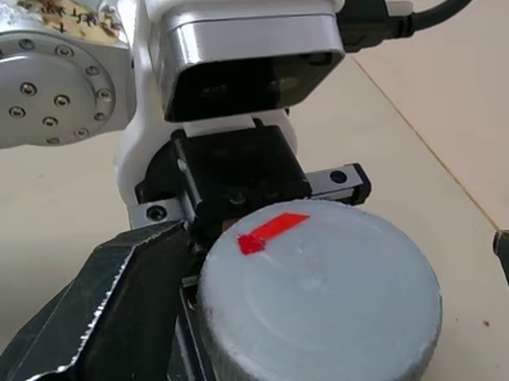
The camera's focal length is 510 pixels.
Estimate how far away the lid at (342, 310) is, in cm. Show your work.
Real size ≈ 4.4 cm
Opposite edges: (199, 310), (441, 310)
Size in pixels = 441 − 199 = 242 px
Distance = focal length × real size / size in pixels = 510 × 4.4 / 242 = 9.3 cm
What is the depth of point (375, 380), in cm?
8.1
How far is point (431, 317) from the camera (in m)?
0.092
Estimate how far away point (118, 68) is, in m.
0.194
